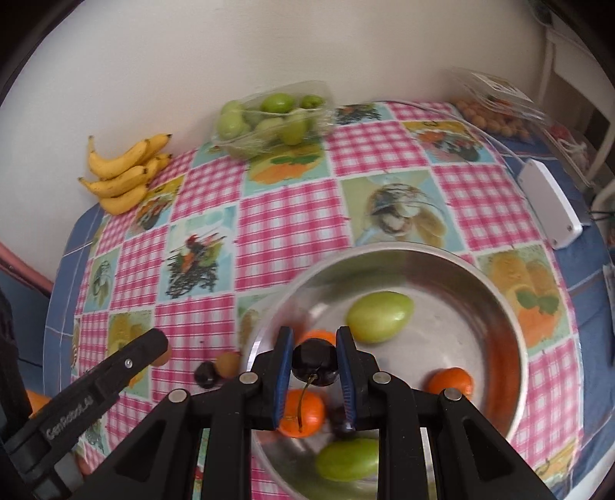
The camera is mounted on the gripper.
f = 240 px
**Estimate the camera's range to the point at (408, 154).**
26.7 centimetres.

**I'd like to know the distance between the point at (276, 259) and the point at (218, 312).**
8.3 centimetres.

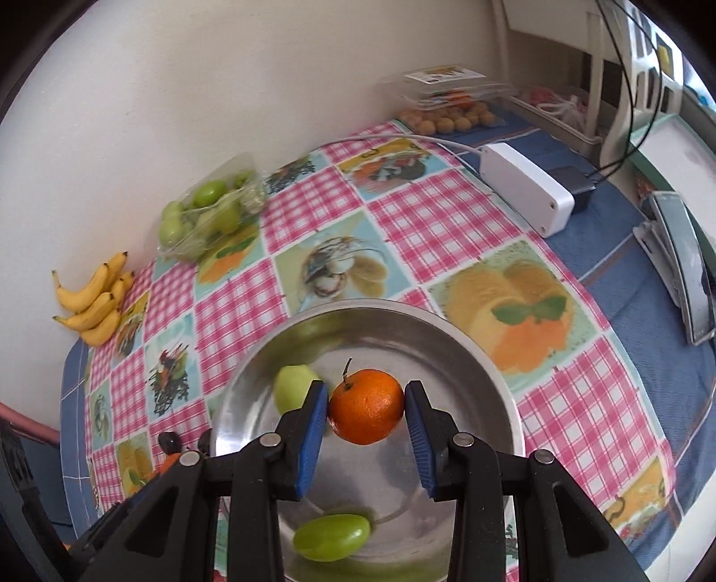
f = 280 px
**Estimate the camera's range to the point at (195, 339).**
28.8 centimetres.

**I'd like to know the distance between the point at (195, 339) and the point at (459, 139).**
44.5 centimetres.

